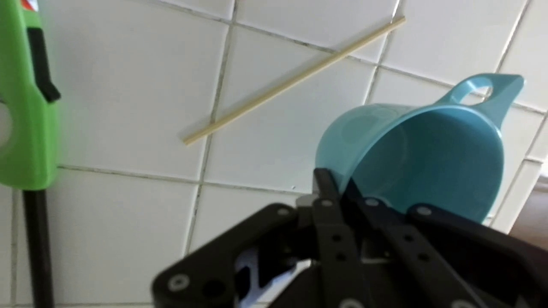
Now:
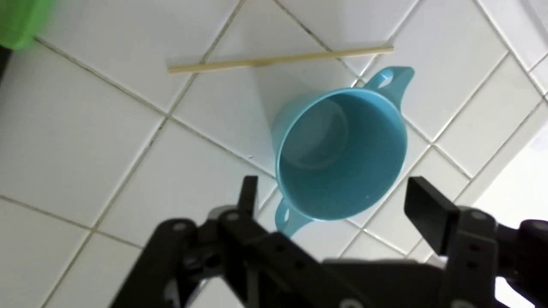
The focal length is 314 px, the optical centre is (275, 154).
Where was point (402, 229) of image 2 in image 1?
hidden
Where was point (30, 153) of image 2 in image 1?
[98, 261]
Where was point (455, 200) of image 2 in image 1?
[532, 142]
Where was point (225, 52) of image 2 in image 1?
[230, 102]
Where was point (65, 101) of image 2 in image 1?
[106, 207]
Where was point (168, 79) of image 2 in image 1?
[187, 150]
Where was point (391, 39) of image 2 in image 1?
[399, 9]
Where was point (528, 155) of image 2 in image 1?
out of view
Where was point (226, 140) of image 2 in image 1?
[263, 181]
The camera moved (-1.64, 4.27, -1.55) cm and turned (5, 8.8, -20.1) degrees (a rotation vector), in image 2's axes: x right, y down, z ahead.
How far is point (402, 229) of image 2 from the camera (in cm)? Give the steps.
Same point in image 1: hidden, so can't triangulate
Depth ≈ 34.7 cm
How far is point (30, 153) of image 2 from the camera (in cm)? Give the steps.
Same point in image 1: (98, 261)
Lens distortion: small
Corrected for the turn = (98, 261) rotated by (-5, -8.8, 20.1) degrees = (-14, 219)
Parallax in y = 219 − 153 = 66 px
Pixels from centre = 219 − 154 = 65 px
Depth = (focal length × move down − pixels from centre × move ahead) / parallax = (314 × 4.27 − 65 × (-1.55)) / 66 = (1340.78 − (-100.75)) / 66 = 1441.53 / 66 = 21.8 cm
